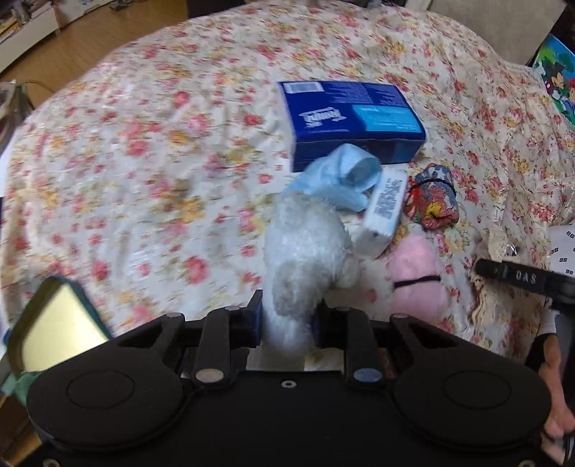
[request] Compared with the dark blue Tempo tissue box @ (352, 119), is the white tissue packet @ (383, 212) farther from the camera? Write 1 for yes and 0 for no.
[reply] 0
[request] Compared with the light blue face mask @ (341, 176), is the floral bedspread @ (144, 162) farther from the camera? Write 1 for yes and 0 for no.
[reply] 1
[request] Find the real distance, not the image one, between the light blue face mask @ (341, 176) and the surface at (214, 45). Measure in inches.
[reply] 13.6 in
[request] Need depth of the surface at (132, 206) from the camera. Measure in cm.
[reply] 24.0 cm
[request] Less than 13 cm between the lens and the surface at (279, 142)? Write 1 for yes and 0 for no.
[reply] 0
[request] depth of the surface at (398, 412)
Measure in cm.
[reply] 4.7 cm
